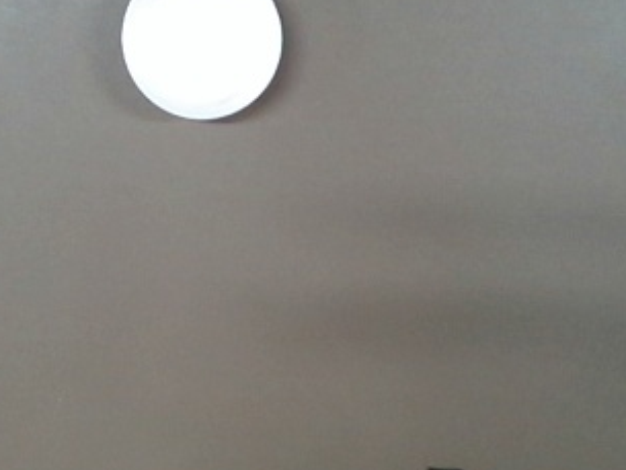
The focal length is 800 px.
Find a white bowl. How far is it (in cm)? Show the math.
Location: (200, 35)
Edges: (122, 37), (282, 37)
Size in the image = 282 - 122 = 160 px
Actual size ≈ 12.3 cm
Distance = focal length × actual size / size in the image = 800 × 12.3 / 160 = 61.5 cm
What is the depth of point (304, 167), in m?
0.656
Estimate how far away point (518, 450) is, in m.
0.697
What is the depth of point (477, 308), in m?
0.676
